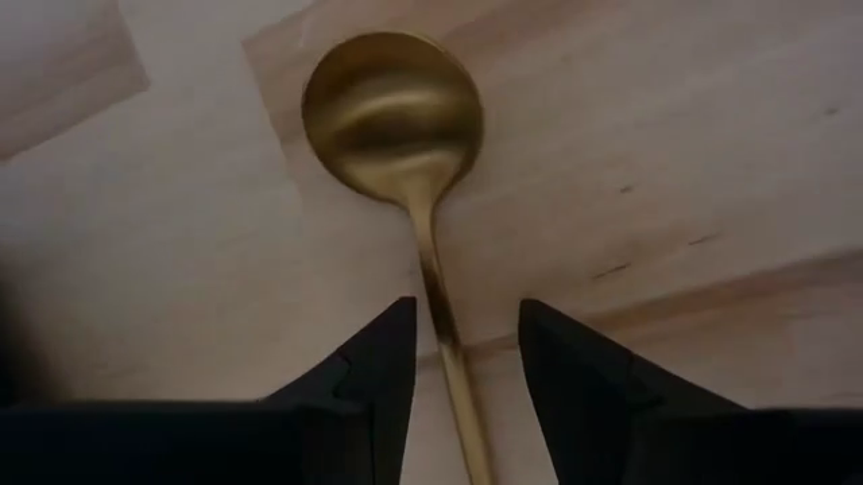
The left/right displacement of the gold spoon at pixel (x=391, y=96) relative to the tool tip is 0.8 inches left.
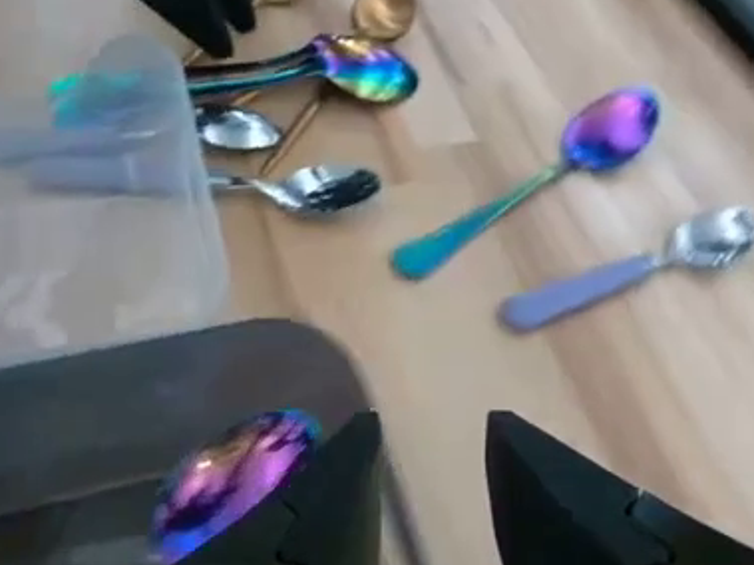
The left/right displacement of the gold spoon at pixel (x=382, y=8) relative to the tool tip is 0.4 inches left.
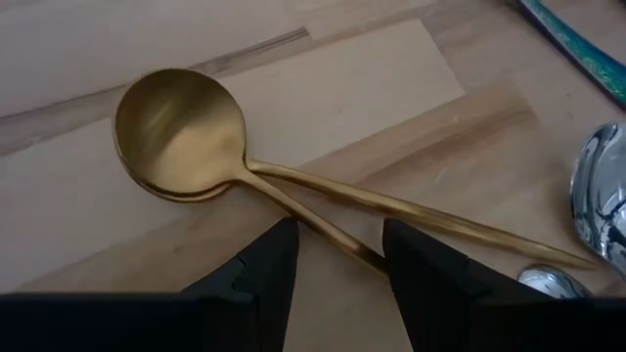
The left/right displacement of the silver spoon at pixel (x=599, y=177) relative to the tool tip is 4.0 inches right.
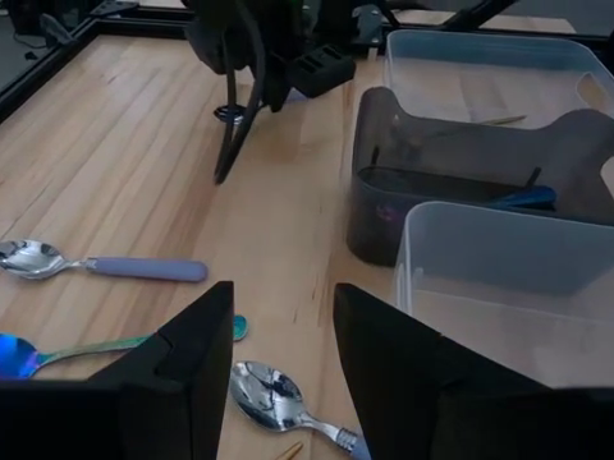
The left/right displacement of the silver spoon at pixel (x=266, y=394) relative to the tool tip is 0.1 inches left.
